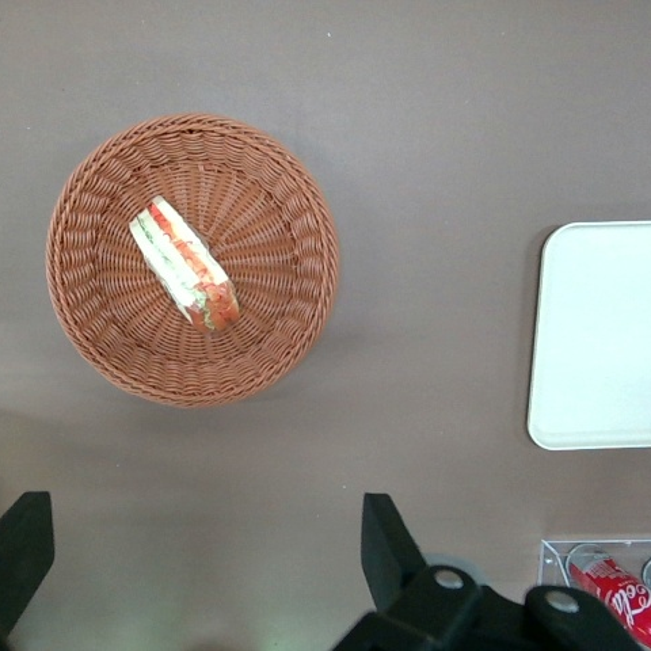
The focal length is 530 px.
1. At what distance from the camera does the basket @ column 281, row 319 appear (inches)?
The depth is 22.7 inches.
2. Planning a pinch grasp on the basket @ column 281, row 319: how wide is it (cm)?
About 29.1 centimeters.
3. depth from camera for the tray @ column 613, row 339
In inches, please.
The depth is 23.7 inches.
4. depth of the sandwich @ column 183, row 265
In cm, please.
It's about 47.7 centimeters away.
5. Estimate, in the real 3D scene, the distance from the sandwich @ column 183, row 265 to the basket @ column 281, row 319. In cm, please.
Best guess: 14.5 centimeters.
